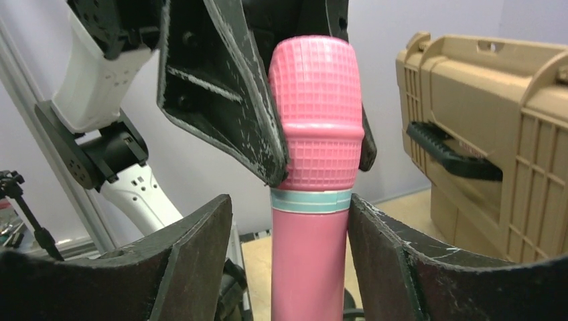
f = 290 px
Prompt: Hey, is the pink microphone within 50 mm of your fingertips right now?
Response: no

